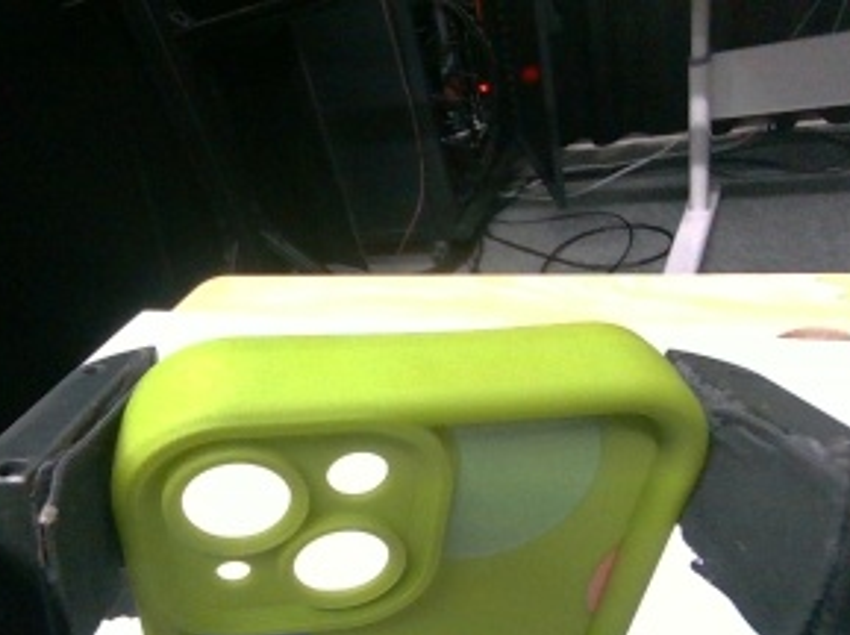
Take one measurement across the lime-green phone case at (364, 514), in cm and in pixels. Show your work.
True size: about 7.0 cm
Opposite edges: (116, 514), (677, 514)
Size in the image = 677 - 116 = 561 px
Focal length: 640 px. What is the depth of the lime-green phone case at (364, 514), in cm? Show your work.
Distance from the camera = focal length * true size / size in the image = 640 * 7.0 / 561 = 8.0 cm
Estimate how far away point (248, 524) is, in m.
0.076
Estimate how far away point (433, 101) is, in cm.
158.5
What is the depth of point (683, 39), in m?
1.821
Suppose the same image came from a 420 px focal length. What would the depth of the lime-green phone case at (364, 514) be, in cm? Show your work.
Distance from the camera = focal length * true size / size in the image = 420 * 7.0 / 561 = 5.2 cm
